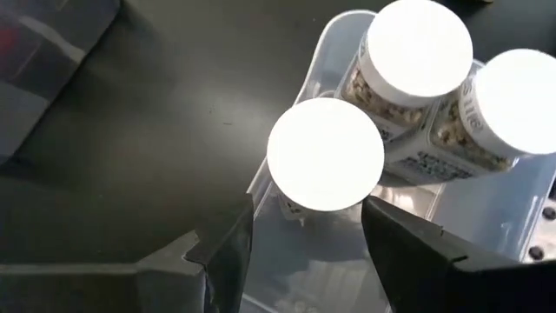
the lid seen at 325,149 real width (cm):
4.4
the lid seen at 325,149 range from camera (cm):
10.7
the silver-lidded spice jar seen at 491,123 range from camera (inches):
4.4
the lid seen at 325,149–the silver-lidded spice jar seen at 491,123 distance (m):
0.069
